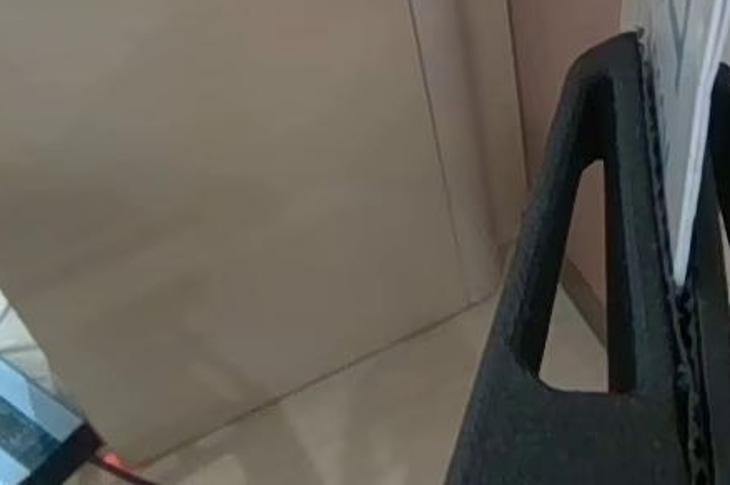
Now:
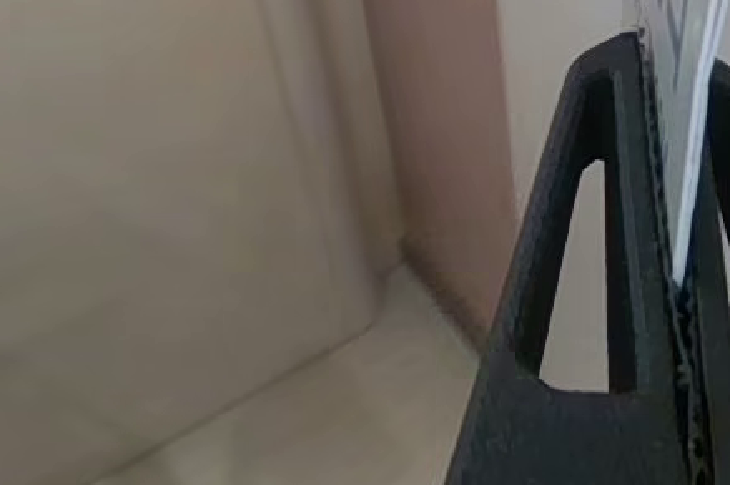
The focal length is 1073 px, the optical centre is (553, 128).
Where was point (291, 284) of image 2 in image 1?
[416, 251]
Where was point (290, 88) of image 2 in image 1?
[427, 57]
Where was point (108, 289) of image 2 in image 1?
[242, 245]
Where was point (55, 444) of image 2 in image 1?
[183, 389]
